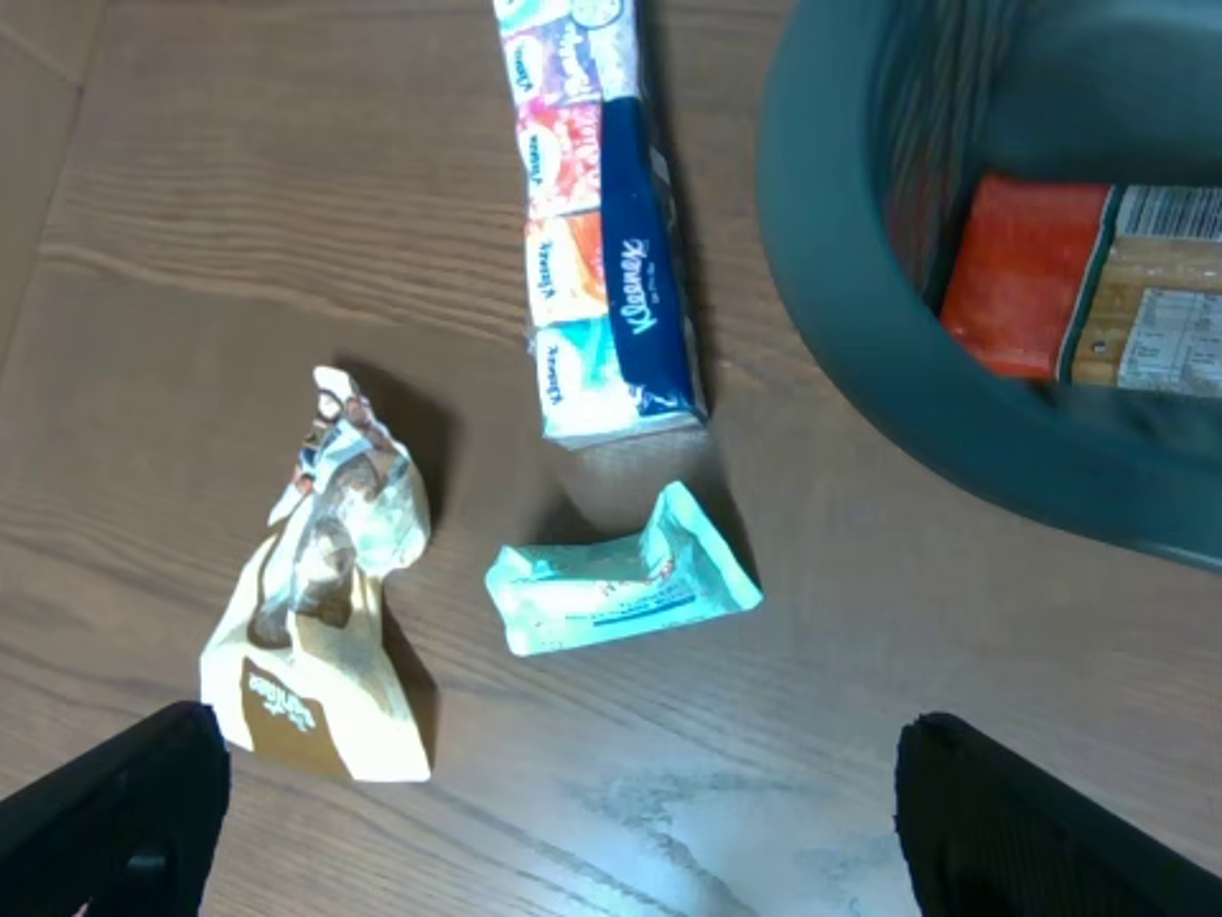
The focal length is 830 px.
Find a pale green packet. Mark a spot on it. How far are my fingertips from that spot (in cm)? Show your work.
Where the fingertips would meet: pixel (552, 751), depth ≈ 9.5 cm
Pale green packet: pixel (653, 582), depth ≈ 36.7 cm
Forward = object depth − fingertip depth = 36.7 − 9.5 = 27.2 cm
Right of the fingertips ≈ 4.2 cm
Down from the fingertips ≈ 2.1 cm
Total distance = √(forward² + right² + down²) = √(27.2² + 4.2² + 2.1²) = 27.6 cm
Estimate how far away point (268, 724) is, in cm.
44.9
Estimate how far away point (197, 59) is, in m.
0.561
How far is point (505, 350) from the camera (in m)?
0.464
